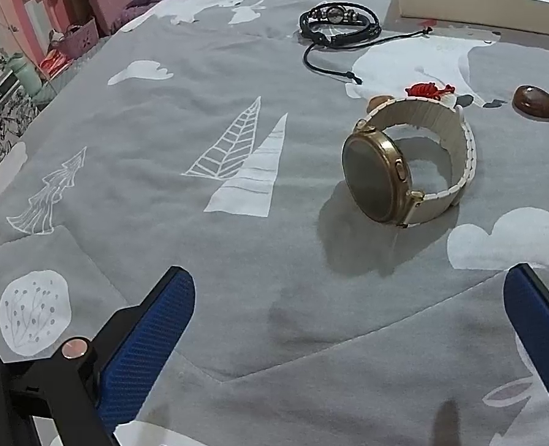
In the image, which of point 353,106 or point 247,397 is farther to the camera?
point 353,106

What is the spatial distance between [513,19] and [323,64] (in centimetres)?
18.4

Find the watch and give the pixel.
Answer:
(408, 166)

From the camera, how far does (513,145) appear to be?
18.1 centimetres

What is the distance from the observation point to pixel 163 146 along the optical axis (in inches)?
9.39

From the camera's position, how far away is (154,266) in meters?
0.182

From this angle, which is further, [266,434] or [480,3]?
[480,3]

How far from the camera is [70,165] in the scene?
250 mm

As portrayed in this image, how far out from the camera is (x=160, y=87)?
0.287 m

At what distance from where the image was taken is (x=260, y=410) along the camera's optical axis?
0.433 feet

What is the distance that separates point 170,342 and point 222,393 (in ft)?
0.161

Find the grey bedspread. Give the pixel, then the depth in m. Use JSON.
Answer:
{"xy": [151, 154], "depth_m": 0.236}

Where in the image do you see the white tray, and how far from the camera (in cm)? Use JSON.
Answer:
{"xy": [531, 19], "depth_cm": 24.3}

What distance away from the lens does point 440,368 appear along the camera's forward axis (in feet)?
0.414

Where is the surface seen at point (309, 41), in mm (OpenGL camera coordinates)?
(26, 153, -295)

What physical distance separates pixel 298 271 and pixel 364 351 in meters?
0.046

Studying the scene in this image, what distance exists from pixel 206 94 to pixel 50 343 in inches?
7.90

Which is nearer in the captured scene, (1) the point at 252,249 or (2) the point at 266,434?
(2) the point at 266,434

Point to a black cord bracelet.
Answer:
[341, 22]

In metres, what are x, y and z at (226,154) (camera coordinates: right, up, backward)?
(-0.029, 0.040, -0.222)

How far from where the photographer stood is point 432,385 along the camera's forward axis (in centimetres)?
12.3
